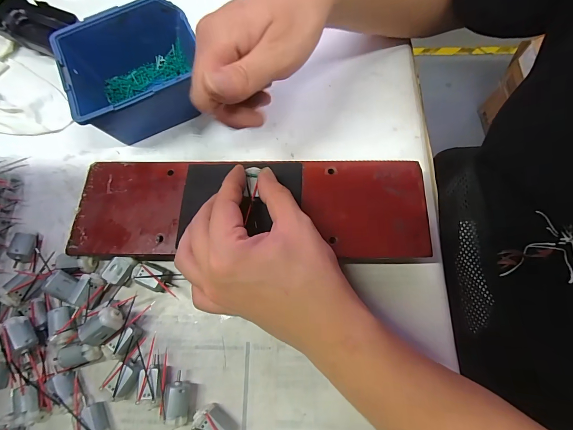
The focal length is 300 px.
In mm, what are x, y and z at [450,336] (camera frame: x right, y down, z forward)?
(129, 96, 238)

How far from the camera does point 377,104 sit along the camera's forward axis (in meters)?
0.31

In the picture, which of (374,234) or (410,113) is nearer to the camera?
(374,234)

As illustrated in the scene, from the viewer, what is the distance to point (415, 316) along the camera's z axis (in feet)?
0.80

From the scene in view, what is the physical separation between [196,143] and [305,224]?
0.17m

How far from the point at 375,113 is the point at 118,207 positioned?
25.6 centimetres

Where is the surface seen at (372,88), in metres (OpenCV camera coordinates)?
(0.089, -0.131, 0.312)

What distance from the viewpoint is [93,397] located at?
234 mm

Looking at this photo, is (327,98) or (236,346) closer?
(236,346)

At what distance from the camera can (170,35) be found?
1.041 feet

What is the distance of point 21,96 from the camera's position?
333mm

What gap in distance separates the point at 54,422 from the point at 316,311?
0.753ft

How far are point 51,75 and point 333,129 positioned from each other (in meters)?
0.32

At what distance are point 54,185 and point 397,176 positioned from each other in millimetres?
324

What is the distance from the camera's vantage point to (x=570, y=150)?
12.77 inches

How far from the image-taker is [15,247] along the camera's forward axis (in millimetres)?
254

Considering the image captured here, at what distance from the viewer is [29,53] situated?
1.156 feet

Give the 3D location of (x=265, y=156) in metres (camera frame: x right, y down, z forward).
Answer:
(-0.021, -0.058, 0.297)

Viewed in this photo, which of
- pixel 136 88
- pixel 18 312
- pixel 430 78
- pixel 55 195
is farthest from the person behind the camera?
pixel 430 78

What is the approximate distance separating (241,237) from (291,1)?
160 mm

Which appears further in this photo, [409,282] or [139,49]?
[139,49]

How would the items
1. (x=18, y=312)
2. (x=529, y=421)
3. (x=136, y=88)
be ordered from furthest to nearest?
(x=136, y=88) → (x=18, y=312) → (x=529, y=421)

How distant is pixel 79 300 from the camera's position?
0.776 feet
